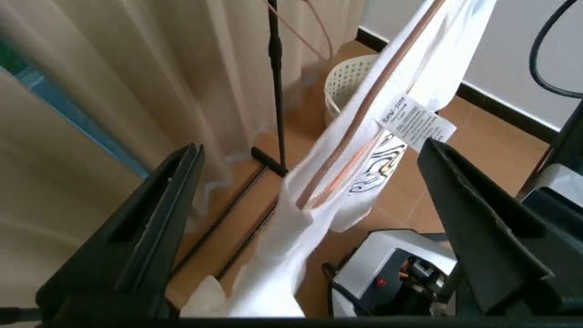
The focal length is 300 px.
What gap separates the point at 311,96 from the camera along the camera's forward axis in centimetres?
157.1

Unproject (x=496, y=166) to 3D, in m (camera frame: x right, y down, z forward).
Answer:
(0.956, 0.014, 1.340)

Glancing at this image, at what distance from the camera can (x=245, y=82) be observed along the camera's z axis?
1.078 meters

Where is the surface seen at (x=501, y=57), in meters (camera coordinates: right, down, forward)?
(0.883, -0.437, 1.210)

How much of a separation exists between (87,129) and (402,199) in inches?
47.60

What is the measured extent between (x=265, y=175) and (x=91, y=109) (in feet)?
2.879

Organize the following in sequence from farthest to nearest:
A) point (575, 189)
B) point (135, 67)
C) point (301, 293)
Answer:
point (301, 293) > point (135, 67) > point (575, 189)

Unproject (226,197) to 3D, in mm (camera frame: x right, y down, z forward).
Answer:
(-290, 158, 1378)

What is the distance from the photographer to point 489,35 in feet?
3.875

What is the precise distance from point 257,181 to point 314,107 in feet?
1.628

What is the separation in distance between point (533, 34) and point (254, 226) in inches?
51.82

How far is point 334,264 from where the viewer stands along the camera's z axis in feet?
4.090

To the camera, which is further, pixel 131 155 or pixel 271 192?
pixel 271 192

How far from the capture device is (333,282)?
1.135 meters

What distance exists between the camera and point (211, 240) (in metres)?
1.302

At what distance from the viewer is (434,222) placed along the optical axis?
1282 mm

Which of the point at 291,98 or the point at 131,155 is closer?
the point at 131,155

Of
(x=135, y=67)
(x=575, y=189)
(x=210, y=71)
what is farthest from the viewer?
(x=210, y=71)

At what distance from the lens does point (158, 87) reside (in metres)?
0.759

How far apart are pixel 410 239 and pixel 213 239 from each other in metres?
0.812

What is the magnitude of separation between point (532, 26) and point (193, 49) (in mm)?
1186

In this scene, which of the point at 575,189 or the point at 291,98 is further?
the point at 291,98

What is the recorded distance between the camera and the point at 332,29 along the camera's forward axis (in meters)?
1.307
